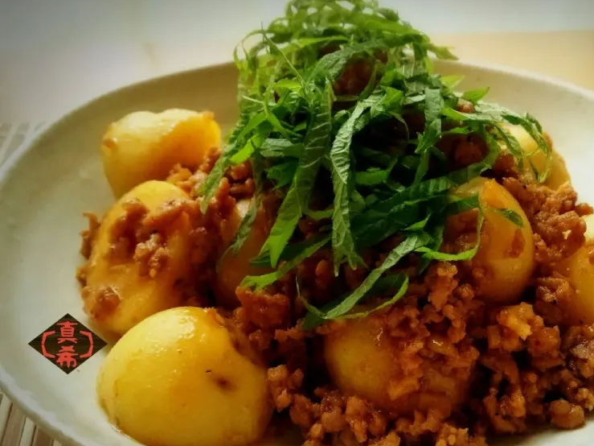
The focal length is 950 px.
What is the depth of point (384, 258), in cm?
23.9
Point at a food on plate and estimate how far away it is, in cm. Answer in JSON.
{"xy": [363, 258], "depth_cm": 24.2}
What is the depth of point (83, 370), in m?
0.248
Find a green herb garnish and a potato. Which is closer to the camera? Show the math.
Green herb garnish: at (354, 138), depth ≈ 25.4 cm
Potato: at (186, 384), depth ≈ 23.0 cm
Comparison: 23.0 < 25.4
Closer: potato
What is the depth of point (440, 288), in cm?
23.4
